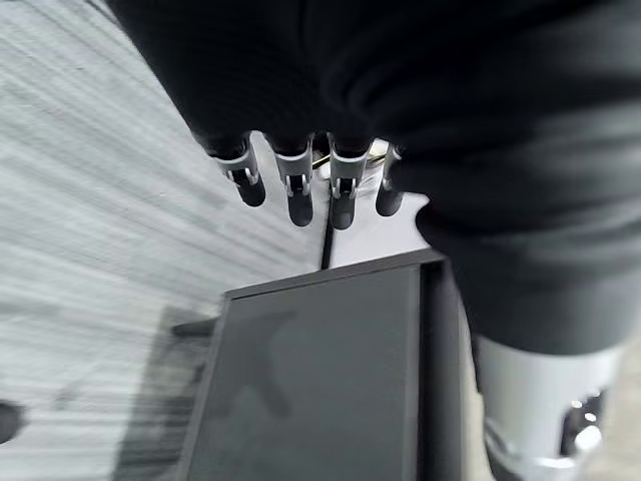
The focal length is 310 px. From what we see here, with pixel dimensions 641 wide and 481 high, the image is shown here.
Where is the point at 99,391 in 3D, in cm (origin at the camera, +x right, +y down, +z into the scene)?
(-41.0, 23.9, 56.6)

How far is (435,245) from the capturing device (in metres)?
0.080

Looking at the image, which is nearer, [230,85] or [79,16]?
[230,85]

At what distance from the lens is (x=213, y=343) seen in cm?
49.2

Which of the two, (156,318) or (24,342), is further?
(156,318)

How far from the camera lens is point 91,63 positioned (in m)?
0.615

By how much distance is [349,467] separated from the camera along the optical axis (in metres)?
0.291

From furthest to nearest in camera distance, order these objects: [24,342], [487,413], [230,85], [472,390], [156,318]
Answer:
[156,318] → [24,342] → [472,390] → [487,413] → [230,85]

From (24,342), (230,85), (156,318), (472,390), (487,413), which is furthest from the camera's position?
(156,318)

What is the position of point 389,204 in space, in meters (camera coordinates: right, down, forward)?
(0.034, -0.030, 0.174)

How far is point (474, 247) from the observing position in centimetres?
6.8

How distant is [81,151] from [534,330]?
0.757 metres

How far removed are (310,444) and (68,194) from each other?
0.596 metres

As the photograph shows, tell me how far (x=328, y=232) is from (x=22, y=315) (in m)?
0.749

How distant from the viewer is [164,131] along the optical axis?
708mm

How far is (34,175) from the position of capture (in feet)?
1.751

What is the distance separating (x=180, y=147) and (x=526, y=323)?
2.658 feet

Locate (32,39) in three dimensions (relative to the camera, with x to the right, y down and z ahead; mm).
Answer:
(-527, -393, 548)

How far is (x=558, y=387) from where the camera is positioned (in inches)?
3.02

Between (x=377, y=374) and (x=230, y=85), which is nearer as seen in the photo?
(x=230, y=85)

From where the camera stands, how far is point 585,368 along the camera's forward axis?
73 mm

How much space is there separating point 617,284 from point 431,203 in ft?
0.129

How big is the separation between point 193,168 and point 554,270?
806mm
